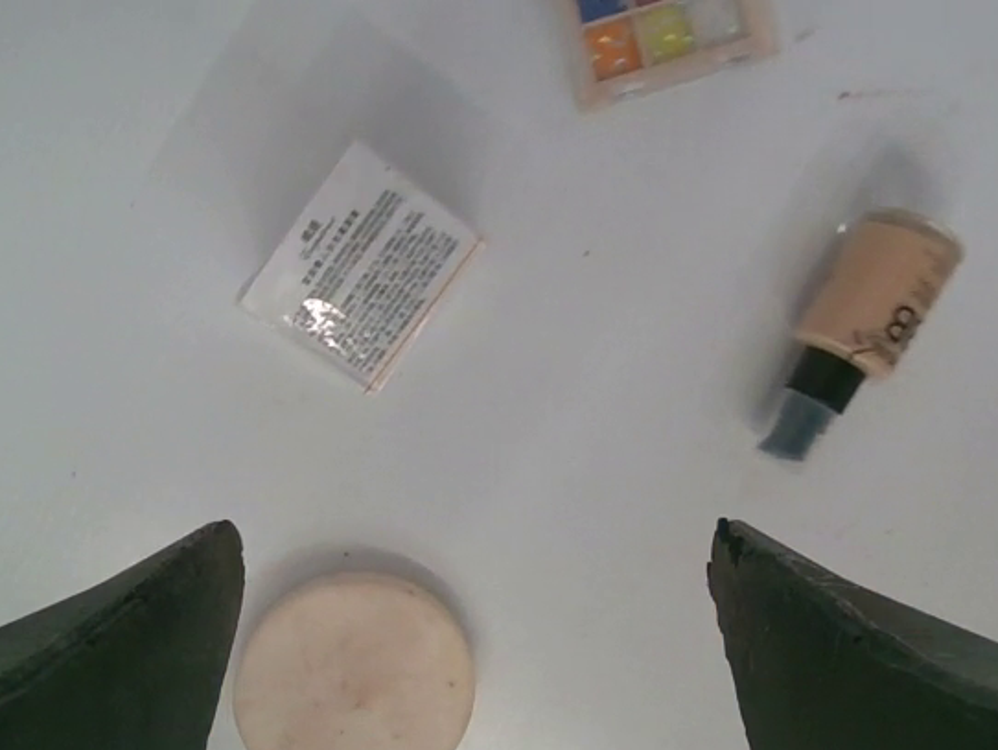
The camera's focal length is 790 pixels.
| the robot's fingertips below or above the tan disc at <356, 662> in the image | above |
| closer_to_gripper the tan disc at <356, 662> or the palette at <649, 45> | tan disc |
